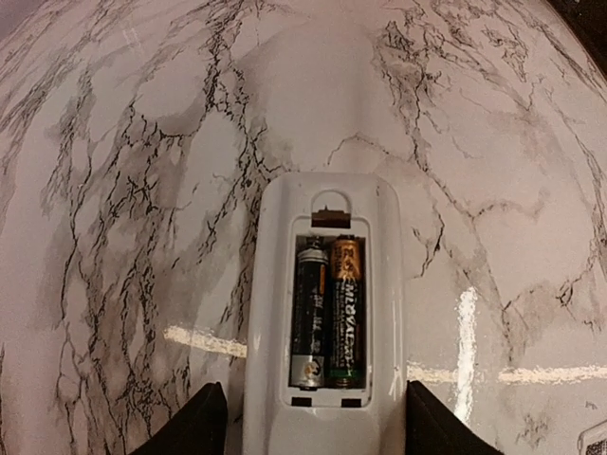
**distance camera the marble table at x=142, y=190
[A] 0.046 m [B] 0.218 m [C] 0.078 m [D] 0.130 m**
D

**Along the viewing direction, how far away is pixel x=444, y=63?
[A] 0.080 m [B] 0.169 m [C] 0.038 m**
B

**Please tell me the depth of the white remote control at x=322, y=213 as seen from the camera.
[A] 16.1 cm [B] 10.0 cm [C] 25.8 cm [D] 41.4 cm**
B

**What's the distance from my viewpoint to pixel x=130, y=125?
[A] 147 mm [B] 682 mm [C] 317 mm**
A

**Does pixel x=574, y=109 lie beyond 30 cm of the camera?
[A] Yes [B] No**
B

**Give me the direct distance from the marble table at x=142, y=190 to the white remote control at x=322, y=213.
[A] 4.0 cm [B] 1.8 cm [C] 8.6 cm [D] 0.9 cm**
C

